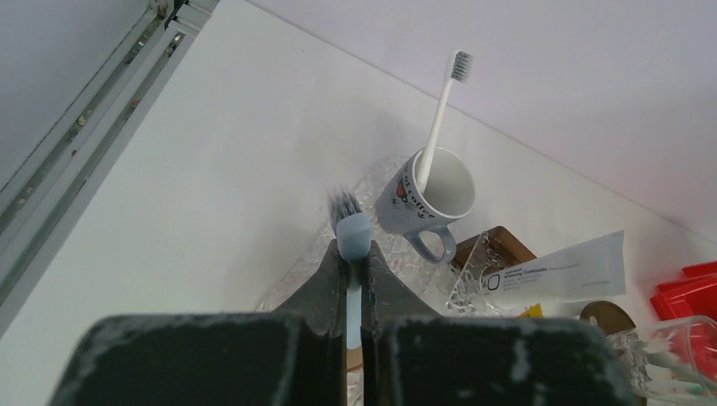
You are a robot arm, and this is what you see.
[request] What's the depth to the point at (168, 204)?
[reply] 30.1 centimetres.
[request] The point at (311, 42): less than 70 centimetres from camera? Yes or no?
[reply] Yes
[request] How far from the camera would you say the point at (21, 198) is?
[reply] Approximately 28.6 centimetres.
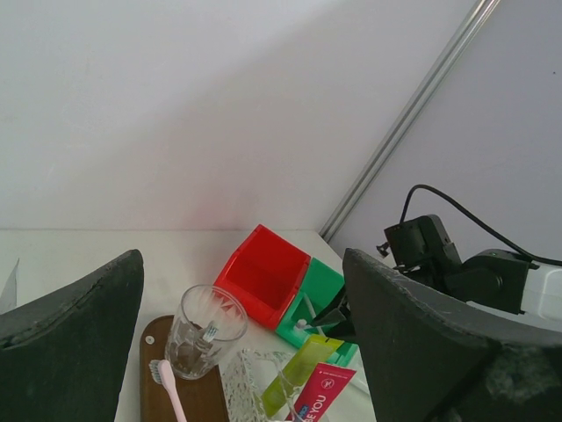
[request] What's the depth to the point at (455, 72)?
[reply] 85.4 centimetres.
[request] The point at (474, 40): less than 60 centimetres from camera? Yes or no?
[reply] No
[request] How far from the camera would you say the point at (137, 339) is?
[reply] Approximately 47.8 centimetres.
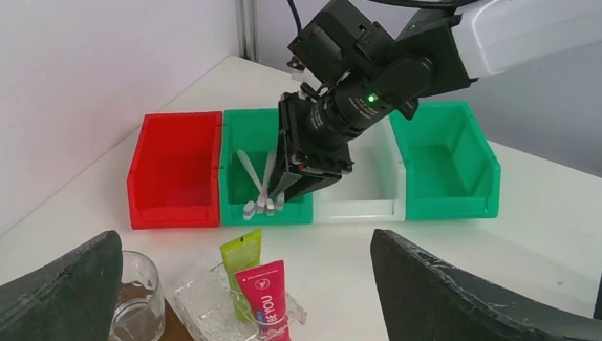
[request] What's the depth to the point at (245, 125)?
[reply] 68.3 centimetres.
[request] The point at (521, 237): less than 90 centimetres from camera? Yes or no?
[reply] Yes
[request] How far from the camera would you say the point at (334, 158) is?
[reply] Approximately 51.5 centimetres.
